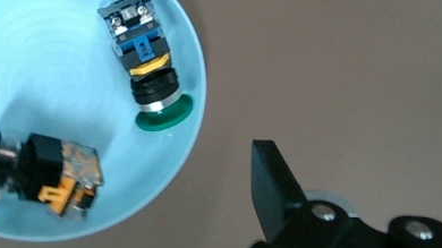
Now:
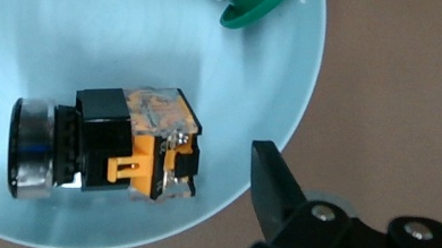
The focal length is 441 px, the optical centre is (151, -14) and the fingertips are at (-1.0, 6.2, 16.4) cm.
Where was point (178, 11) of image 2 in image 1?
[111, 101]
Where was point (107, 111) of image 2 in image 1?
[50, 155]
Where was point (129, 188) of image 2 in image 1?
[48, 206]
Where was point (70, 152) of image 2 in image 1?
[22, 176]
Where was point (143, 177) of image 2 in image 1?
[59, 202]
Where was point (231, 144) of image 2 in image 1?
[116, 192]
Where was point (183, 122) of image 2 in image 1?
[93, 175]
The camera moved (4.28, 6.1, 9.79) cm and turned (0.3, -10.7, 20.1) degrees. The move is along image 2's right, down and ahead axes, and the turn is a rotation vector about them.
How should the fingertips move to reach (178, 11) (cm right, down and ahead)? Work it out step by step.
Match in image 1: (111, 101)
Lens distortion: small
Corrected for the turn = (111, 101) rotated by (-0.3, 10.7, -20.1) degrees = (235, 97)
Disparity in y = 97 - 11 = 86 px
Pixels from centre = 97 - (-14) = 111 px
Depth = (focal length × move down - pixels from centre × move ahead) / disparity = (441 × 6.1 - 111 × 9.79) / 86 = (2690.1 - 1086.69) / 86 = 1603.41 / 86 = 18.6 cm
Right of the camera = (x - centre x) × depth / focal length = (178 - 151) × 18.6 / 441 = 1.1 cm
Down from the camera = (y - centre y) × depth / focal length = (11 - (-14)) × 18.6 / 441 = 1.1 cm
From the fingertips = (right, down, depth) - fingertips = (1.1, 1.1, 18.6) - (-1.0, 6.2, 16.4) = (2.1, -5.1, 2.2) cm
Would closing now pinch that exact spot? no
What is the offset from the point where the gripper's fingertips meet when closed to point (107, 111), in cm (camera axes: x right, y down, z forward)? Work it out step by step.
Match in image 1: (50, 155)
Lens distortion: small
Corrected for the turn = (50, 155) rotated by (-0.3, 10.7, -20.1) degrees = (196, 166)
Disparity in x = 196 - 107 = 89 px
Pixels from centre = 196 - 151 = 45 px
Depth = (focal length × move right - pixels from centre × move ahead) / disparity = (441 × 4.28 - 45 × 9.79) / 89 = (1887.48 - 440.55) / 89 = 1446.93 / 89 = 16.3 cm
Right of the camera = (x - centre x) × depth / focal length = (107 - 151) × 16.3 / 441 = -1.6 cm
Down from the camera = (y - centre y) × depth / focal length = (111 - (-14)) × 16.3 / 441 = 4.6 cm
From the fingertips = (right, down, depth) - fingertips = (-1.6, 4.6, 16.3) - (-1.0, 6.2, 16.4) = (-0.6, -1.6, -0.1) cm
Would closing now pinch that exact spot? maybe
